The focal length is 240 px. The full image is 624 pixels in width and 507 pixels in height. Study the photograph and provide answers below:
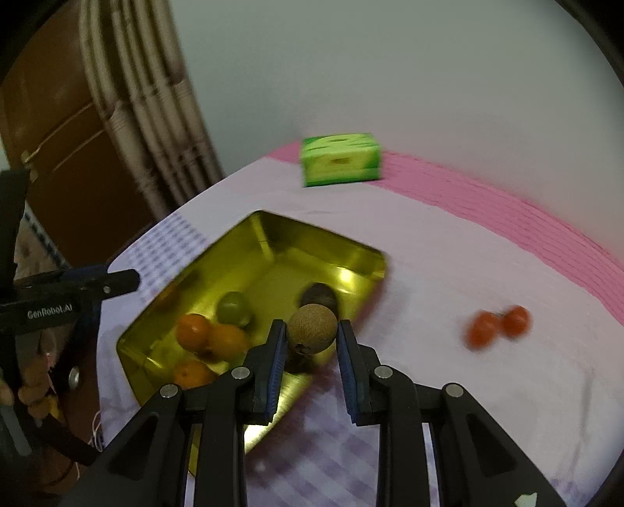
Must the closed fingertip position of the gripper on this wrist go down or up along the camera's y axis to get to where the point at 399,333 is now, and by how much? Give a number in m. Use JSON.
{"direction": "down", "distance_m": 0.025}

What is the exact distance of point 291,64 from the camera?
448 mm

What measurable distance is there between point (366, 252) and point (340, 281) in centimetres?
4.8

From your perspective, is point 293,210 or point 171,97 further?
point 171,97

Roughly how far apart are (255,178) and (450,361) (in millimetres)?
453

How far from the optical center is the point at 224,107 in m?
0.747

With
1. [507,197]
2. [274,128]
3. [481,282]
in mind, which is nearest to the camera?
[481,282]

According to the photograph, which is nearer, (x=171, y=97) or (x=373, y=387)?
(x=373, y=387)

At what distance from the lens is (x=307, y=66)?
0.425 meters

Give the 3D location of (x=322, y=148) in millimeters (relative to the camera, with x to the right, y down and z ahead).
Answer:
(19, -188, 358)

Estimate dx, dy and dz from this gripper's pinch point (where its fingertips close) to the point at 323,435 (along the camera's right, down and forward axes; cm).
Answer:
(0.8, 9.3, 2.0)

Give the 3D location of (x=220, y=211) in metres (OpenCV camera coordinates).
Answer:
(-0.155, -0.091, 0.391)

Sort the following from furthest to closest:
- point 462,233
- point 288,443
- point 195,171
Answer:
point 195,171 > point 462,233 > point 288,443

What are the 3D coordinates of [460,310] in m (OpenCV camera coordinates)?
(0.147, 0.045, 0.199)

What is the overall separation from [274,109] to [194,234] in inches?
18.93

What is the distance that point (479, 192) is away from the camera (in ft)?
1.043

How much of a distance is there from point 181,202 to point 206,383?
108.7cm

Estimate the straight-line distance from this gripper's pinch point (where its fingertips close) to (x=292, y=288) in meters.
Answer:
0.125

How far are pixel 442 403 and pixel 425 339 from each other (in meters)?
0.140

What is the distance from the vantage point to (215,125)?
0.879m

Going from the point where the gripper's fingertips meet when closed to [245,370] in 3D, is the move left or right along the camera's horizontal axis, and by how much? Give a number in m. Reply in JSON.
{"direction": "left", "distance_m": 0.025}

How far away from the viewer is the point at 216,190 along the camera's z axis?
457 mm

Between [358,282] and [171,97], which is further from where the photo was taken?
[171,97]

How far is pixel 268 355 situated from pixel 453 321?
0.605 ft

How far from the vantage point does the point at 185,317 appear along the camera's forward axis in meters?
0.208

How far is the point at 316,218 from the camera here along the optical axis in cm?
33.2

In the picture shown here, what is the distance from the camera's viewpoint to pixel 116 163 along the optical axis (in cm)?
73.8
